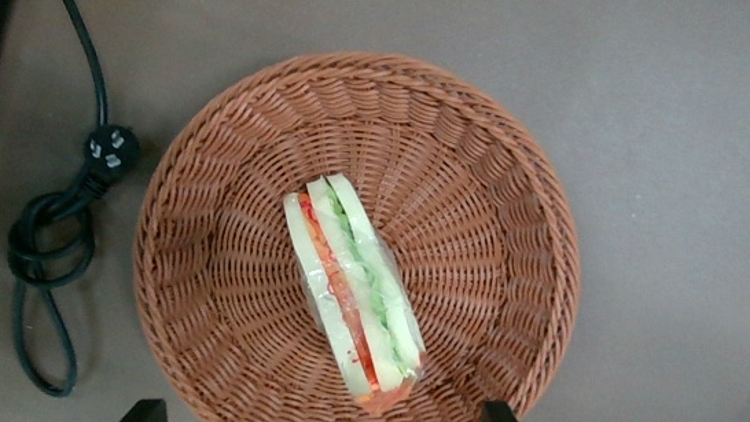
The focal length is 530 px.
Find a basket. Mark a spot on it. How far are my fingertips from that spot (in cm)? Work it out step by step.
Where the fingertips would meet: pixel (328, 409), depth ≈ 16.3 cm
Basket: pixel (205, 312), depth ≈ 39.7 cm
Ahead = object depth − fingertip depth = 39.7 − 16.3 = 23.4 cm
Right of the fingertips ≈ -10.9 cm
Down from the fingertips ≈ 0.3 cm
Straight-line distance = √(ahead² + right² + down²) = √(23.4² + (-10.9)² + 0.3²) = 25.8 cm
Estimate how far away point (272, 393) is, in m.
0.405
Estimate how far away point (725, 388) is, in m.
0.405
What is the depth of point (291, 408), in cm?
40.3
